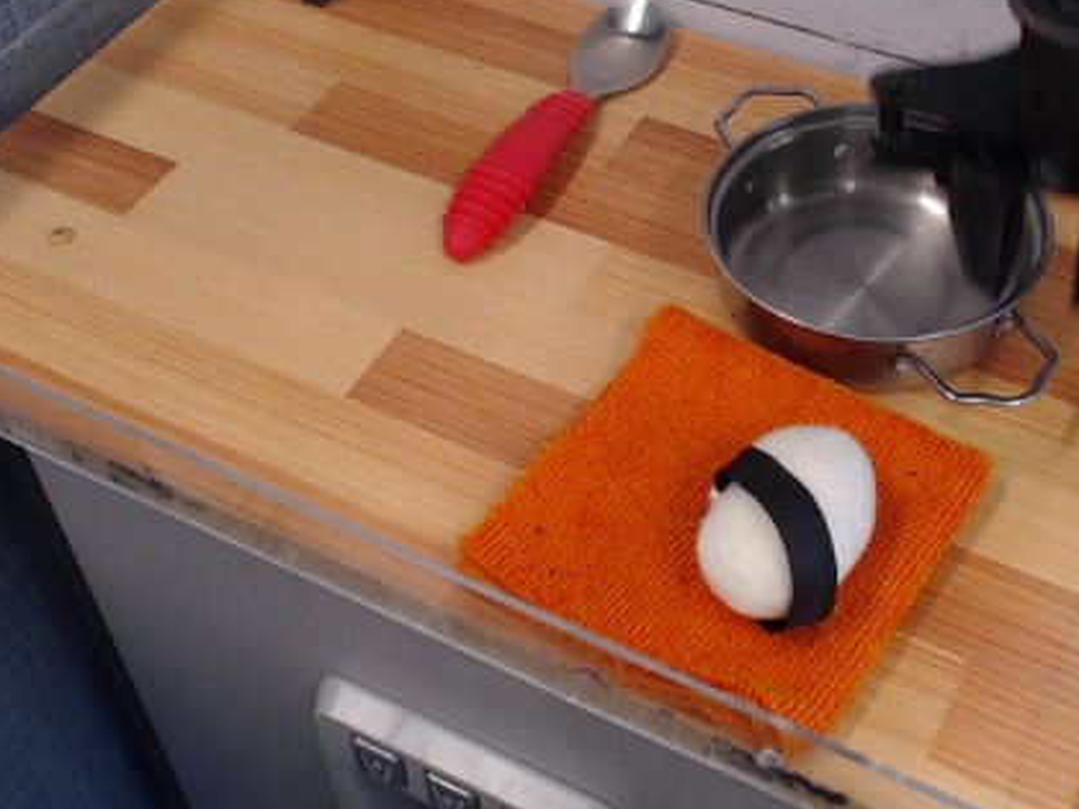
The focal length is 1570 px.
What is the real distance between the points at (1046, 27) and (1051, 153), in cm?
4.7
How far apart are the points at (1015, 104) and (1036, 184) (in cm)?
3.6
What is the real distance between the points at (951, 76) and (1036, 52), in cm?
4.0
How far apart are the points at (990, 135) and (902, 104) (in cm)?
2.4
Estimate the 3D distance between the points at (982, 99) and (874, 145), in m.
0.034
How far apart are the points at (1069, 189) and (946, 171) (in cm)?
3.2
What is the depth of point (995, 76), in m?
0.407
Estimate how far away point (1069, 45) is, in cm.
35.3
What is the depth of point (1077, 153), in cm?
38.9
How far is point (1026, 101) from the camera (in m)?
0.384
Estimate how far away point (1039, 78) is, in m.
0.376
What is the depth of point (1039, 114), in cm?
38.6
